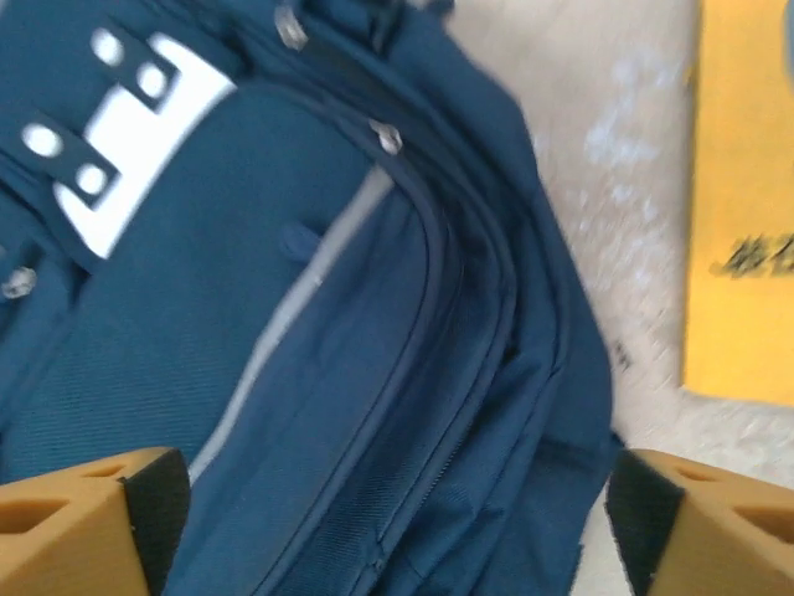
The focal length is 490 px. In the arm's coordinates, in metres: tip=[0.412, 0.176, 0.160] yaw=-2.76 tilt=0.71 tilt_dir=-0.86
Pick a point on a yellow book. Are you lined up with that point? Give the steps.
Yellow book: at (744, 211)
Spot straight below the gripper: (459, 437)
Error right in the image ≈ 0.110 m
Error up in the image ≈ 0.087 m
Image right, in the arm's axes = (cos(yaw), sin(yaw)) = (cos(-2.76), sin(-2.76)) = (-0.928, -0.372)
Image up, in the arm's axes = (-sin(yaw), cos(yaw)) = (0.372, -0.928)
Move = error right * image right + error up * image up = 0.110 * (-0.928, -0.372) + 0.087 * (0.372, -0.928) = (-0.070, -0.122) m
New position = tip + move = (0.412, 0.176) + (-0.070, -0.122) = (0.342, 0.054) m
Distance to move = sqrt((-0.070)^2 + (-0.122)^2) = 0.141 m
Lined up (within 0.02 m)? 0.141 >= 0.02, so no
